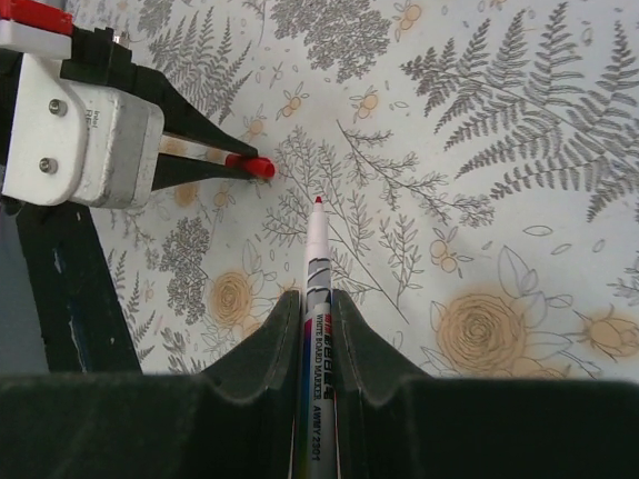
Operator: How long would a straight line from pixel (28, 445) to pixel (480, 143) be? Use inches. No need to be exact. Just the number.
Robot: 9
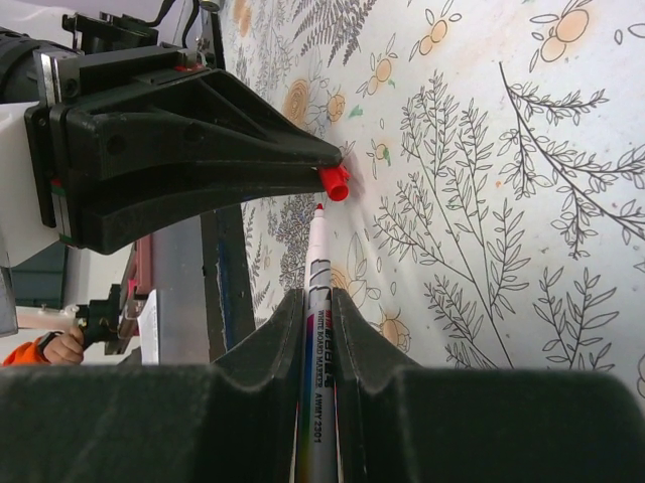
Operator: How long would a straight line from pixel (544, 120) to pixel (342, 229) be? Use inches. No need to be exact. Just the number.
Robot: 5
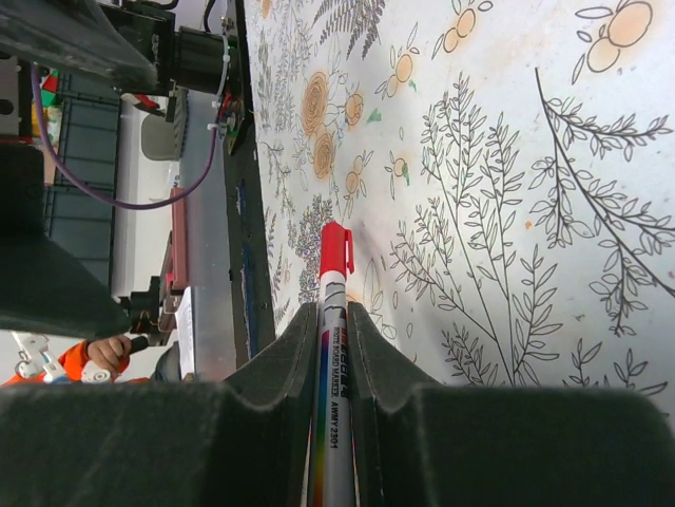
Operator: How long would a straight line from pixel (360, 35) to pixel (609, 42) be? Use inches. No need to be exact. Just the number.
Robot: 6
